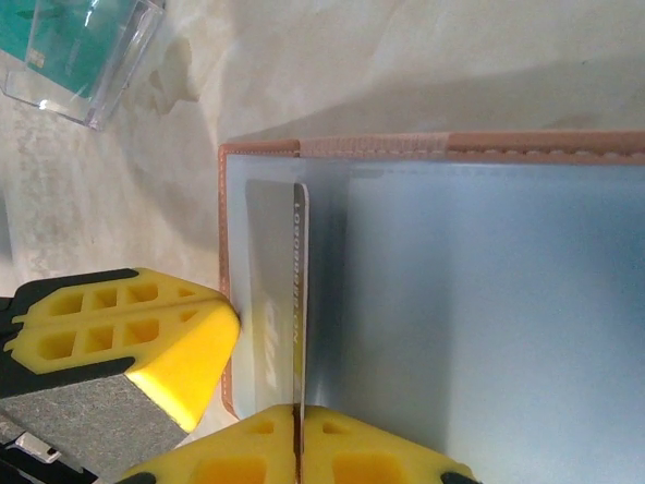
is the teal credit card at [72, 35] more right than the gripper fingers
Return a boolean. False
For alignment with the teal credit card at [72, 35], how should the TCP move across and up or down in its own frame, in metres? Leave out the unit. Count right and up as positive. -0.105, 0.083
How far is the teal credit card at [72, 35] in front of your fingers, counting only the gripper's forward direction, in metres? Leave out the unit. 0.158
